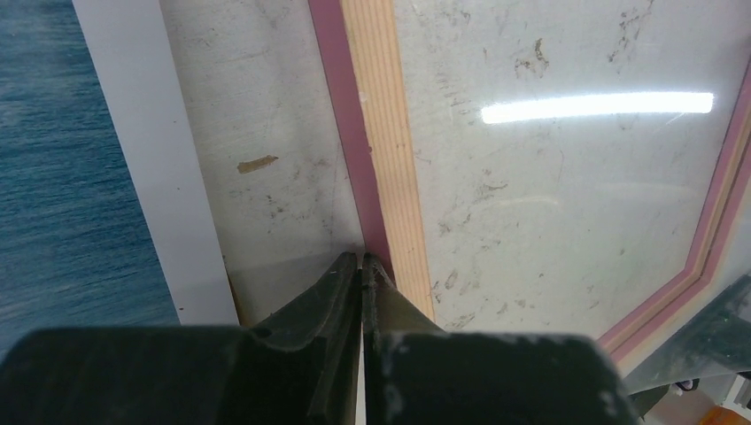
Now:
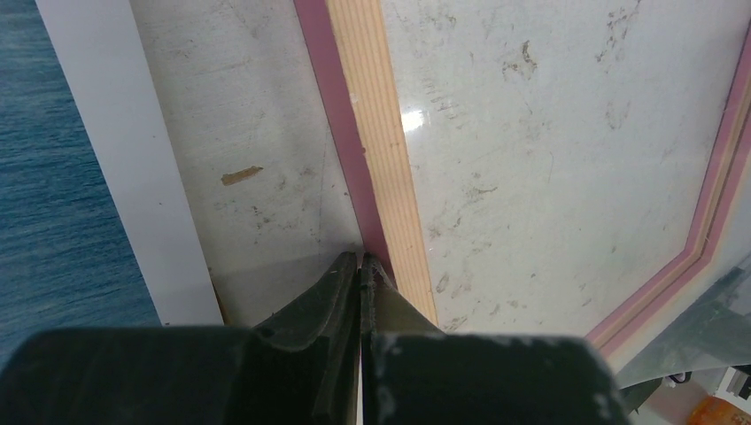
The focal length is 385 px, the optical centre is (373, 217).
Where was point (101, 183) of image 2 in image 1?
[122, 166]
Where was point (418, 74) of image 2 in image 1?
[432, 69]
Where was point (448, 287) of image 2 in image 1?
[457, 283]
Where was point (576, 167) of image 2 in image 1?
[585, 167]
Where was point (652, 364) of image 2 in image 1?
[660, 370]
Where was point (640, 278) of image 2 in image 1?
[648, 282]
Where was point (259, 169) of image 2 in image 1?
[275, 158]
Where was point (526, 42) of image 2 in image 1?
[539, 40]
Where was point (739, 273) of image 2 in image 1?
[749, 281]
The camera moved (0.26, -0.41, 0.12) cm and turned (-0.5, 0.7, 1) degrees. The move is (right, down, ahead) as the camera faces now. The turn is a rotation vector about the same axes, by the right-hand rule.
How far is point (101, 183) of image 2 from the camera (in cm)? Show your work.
Match in image 1: (122, 166)
Lens distortion: small
With the camera's turn undone = (122, 166) rotated by (0.5, -0.7, -1) degrees = (114, 167)
Parallax in y = 167 − 183 = -16 px
Pixels from centre = 167 − 217 = -50 px
Depth = (focal length × move down − pixels from centre × move ahead) / parallax = (385 × (-0.41) − (-50) × 0.12) / (-16) = (-157.85 − (-6)) / (-16) = -151.85 / (-16) = 9.5 cm
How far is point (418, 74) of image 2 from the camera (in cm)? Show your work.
Match in image 1: (432, 69)
Lens distortion: small
With the camera's turn undone = (432, 69) rotated by (0.5, -0.7, -1) degrees = (425, 64)
Parallax in y = 64 − 74 = -10 px
Pixels from centre = 64 − 217 = -153 px
Depth = (focal length × move down − pixels from centre × move ahead) / parallax = (385 × (-0.41) − (-153) × 0.12) / (-10) = (-157.85 − (-18.36)) / (-10) = -139.49 / (-10) = 13.9 cm
